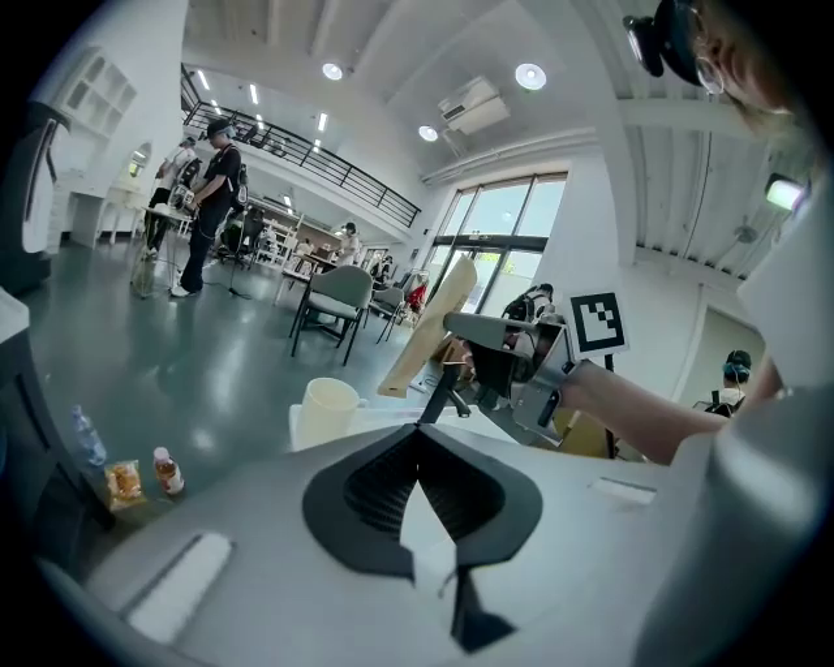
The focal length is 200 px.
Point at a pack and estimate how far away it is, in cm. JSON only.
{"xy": [431, 323], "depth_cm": 22.5}
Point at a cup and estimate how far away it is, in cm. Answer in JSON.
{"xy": [329, 399], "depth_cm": 30.2}
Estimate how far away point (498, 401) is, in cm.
211.6
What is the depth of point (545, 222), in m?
3.062
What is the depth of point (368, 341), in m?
2.492
